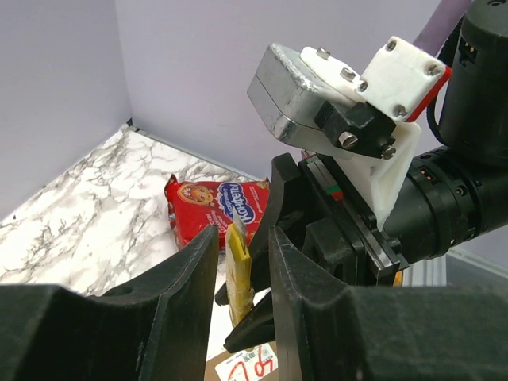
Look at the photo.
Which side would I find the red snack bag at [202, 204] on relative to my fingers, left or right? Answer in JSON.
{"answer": "left"}
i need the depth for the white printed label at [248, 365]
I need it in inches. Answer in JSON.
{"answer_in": 15.5}
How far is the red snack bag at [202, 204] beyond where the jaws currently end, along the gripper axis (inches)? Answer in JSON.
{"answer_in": 11.1}
